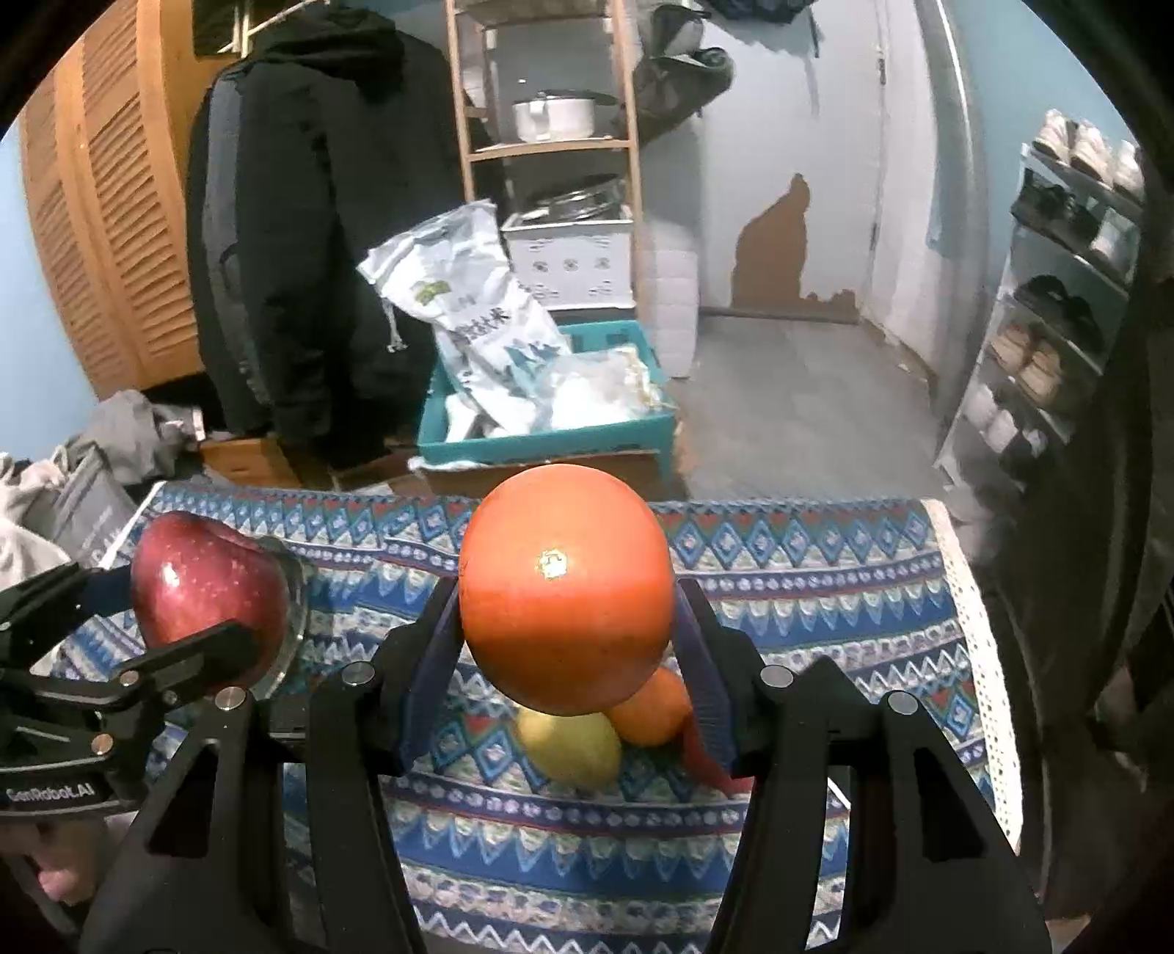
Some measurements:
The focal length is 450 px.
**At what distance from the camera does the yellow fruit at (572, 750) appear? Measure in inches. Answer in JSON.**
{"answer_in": 9.6}

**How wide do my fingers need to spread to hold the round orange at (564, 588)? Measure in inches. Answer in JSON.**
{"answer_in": 2.0}

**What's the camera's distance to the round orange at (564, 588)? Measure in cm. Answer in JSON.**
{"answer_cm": 9.1}

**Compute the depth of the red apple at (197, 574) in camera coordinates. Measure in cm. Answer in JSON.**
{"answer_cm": 10.7}

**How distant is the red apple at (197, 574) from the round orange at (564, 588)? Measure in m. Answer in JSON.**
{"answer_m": 0.120}

